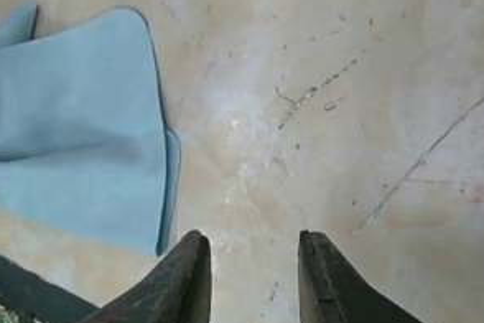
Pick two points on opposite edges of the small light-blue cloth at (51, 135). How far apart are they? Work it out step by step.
Physical size ≈ 7.5 cm
Opposite edges: (30, 219), (79, 27)
Apparent size = √((79 − 30)² + (219 − 27)²) = 198 px
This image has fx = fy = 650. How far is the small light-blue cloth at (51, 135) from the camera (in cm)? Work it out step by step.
Distance from the camera = focal length × physical size / apparent size = 650 × 7.5 / 198 = 24.6 cm
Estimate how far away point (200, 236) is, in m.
0.140
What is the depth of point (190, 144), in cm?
21.9
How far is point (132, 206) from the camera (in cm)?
22.7
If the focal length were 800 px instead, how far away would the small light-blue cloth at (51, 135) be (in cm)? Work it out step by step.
Distance from the camera = focal length × physical size / apparent size = 800 × 7.5 / 198 = 30.3 cm
